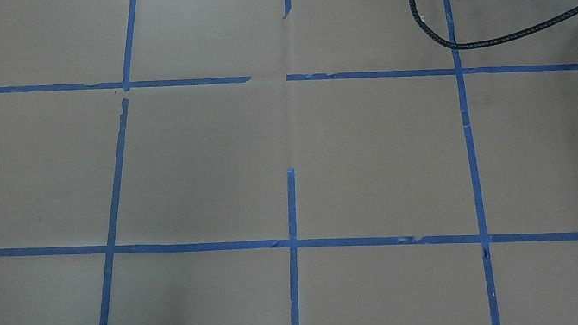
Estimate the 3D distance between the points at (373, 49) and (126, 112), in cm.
37.5
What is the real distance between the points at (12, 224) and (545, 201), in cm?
71.0
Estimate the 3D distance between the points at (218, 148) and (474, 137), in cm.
35.4
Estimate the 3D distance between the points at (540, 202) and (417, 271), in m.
0.189
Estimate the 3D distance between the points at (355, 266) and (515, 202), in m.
0.229
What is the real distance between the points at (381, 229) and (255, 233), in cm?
16.5
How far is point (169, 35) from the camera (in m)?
0.926
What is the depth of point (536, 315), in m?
0.734
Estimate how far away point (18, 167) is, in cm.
84.9
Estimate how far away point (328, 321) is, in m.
0.744
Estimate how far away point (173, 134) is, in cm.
85.9
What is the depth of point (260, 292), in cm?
76.4
